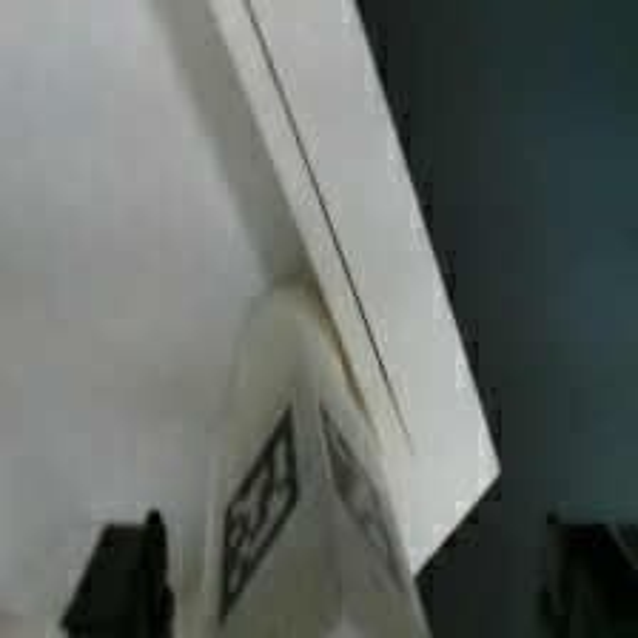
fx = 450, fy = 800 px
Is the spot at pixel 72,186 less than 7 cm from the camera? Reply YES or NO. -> NO
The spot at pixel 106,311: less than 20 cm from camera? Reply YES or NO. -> YES
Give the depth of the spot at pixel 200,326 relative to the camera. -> The scene depth at the spot at pixel 200,326 is 14 cm.
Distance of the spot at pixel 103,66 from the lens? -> Seen from the camera, the spot at pixel 103,66 lies at a depth of 12 cm.
